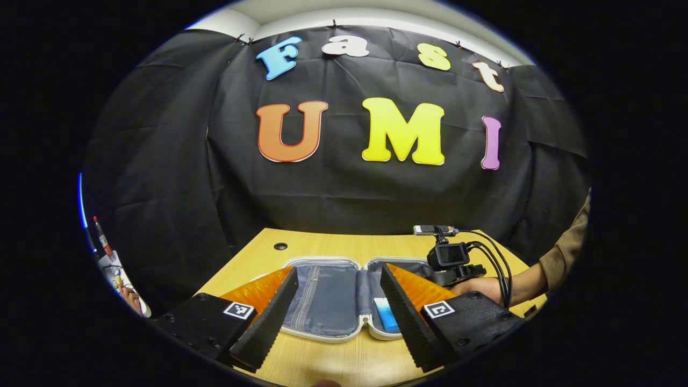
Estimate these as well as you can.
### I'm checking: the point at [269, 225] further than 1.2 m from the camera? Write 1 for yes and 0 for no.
0

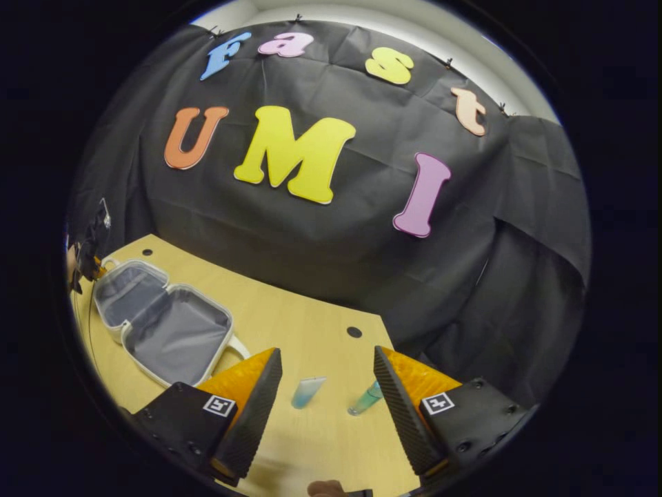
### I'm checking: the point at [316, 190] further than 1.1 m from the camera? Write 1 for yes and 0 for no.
0

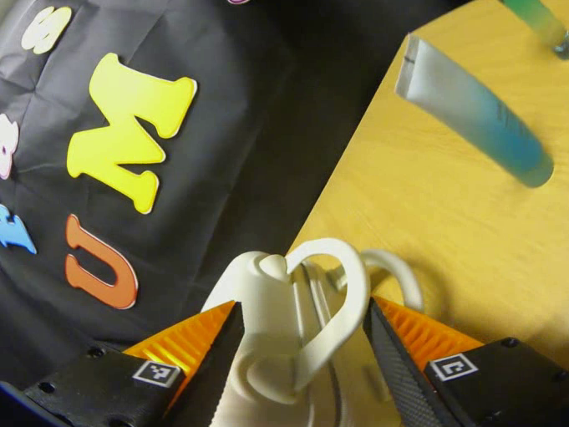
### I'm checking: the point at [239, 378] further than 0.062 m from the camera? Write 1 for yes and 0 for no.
1

